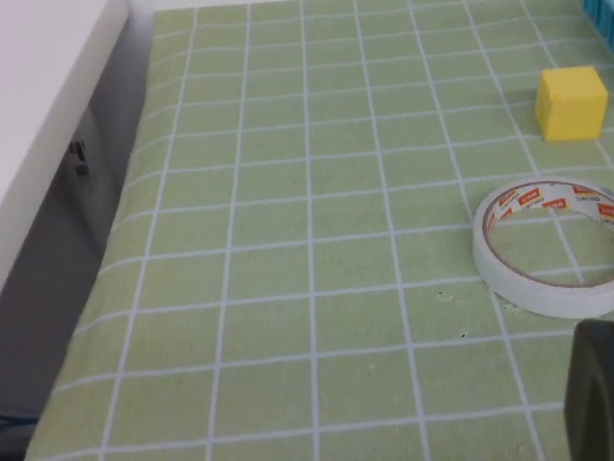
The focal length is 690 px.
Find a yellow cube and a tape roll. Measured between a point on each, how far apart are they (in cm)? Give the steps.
Yellow cube: at (571, 104), depth ≈ 46.1 cm
Tape roll: at (579, 301), depth ≈ 35.7 cm
Offset across the image ≈ 11.6 cm
Depth offset = 46.1 - 35.7 = 10.4 cm
Straight-line distance = √(offset across the image² + depth offset²) = √(11.6² + 10.4²) = 15.6 cm
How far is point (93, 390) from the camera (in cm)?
35.1
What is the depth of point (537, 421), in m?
0.321
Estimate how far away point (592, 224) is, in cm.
41.6
